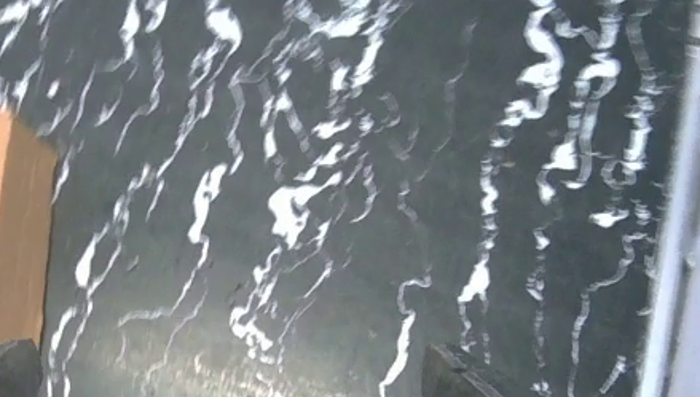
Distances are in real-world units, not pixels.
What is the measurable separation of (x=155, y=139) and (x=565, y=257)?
27.4 centimetres

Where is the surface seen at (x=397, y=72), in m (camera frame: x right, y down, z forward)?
(0.031, -0.084, 0.489)

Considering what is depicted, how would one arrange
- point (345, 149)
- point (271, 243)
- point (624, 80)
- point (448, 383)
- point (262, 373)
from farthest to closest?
point (624, 80)
point (345, 149)
point (271, 243)
point (262, 373)
point (448, 383)

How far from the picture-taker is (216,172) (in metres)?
0.441

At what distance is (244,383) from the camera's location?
0.397 meters

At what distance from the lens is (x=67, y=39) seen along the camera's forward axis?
1.495ft

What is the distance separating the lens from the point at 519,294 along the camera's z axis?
448 mm

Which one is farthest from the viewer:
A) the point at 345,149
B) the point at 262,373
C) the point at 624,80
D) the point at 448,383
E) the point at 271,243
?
the point at 624,80

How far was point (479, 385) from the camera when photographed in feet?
0.375

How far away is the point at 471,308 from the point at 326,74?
18.2 centimetres

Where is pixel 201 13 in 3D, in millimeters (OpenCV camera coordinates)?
(-103, -126, 480)

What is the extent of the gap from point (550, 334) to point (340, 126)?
18.8 cm

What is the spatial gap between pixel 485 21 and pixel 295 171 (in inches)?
7.03

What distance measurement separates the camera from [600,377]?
1.434 ft

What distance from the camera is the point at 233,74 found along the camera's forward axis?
0.468 meters

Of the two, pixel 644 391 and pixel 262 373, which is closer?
pixel 262 373

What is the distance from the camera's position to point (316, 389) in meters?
0.403

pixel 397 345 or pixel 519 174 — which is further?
pixel 519 174

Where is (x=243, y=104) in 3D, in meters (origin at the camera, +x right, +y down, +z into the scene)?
(-0.072, -0.061, 0.461)

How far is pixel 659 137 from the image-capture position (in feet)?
1.659

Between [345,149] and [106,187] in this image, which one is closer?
[106,187]

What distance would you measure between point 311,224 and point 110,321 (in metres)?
0.138

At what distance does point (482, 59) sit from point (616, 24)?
4.15 inches
